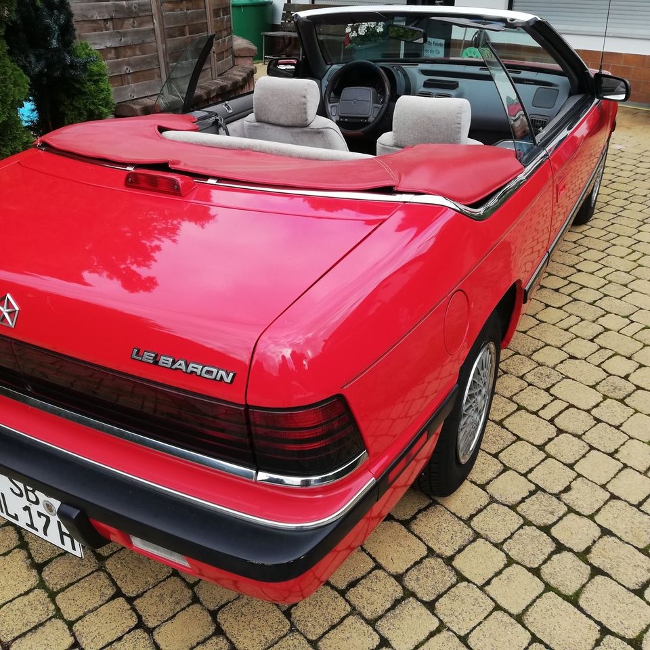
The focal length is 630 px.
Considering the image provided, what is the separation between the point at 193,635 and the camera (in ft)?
7.07

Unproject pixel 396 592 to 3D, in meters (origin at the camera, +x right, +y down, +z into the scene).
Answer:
(0.26, 0.97, 2.29)

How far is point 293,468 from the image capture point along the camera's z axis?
5.30ft

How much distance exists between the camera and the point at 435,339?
195cm

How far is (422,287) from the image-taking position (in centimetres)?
186

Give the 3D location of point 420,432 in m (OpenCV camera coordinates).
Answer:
(0.30, 0.34, 1.98)

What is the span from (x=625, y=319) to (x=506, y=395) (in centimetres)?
122

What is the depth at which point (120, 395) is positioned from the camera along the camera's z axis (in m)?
1.72

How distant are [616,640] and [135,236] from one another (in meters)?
2.04

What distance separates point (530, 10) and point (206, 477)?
385 inches

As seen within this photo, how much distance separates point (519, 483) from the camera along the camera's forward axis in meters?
2.75

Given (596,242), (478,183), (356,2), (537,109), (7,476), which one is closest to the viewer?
(7,476)

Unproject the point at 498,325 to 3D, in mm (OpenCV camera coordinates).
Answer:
(725, 1, 2641)

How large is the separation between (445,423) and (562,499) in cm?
77

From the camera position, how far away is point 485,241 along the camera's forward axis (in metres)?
2.23

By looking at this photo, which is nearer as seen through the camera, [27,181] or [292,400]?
[292,400]

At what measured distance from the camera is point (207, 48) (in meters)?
3.61

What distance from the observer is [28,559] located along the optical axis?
7.95 feet

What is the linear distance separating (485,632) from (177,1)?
24.2 feet

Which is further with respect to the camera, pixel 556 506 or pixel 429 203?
pixel 556 506

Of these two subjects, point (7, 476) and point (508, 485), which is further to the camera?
point (508, 485)

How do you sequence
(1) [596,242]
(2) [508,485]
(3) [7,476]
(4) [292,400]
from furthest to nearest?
1. (1) [596,242]
2. (2) [508,485]
3. (3) [7,476]
4. (4) [292,400]

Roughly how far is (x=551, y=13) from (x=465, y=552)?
9.17 meters
